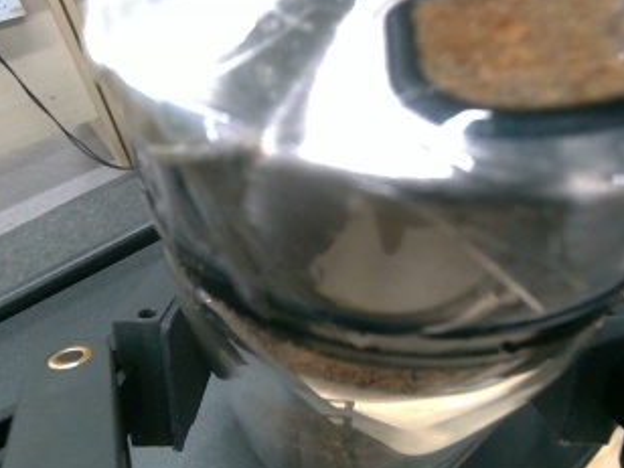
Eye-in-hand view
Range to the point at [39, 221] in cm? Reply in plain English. Looks like 137 cm.
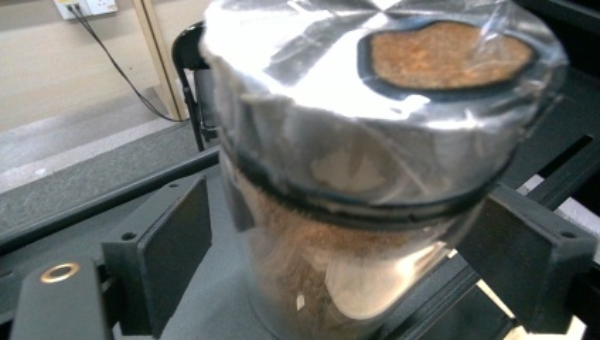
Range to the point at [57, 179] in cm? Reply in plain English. Looks like 127 cm.
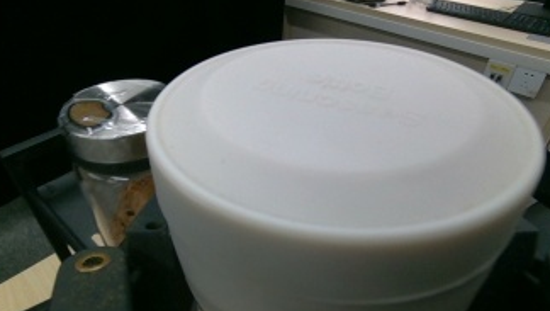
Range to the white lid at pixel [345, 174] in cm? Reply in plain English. Looks like 5 cm.
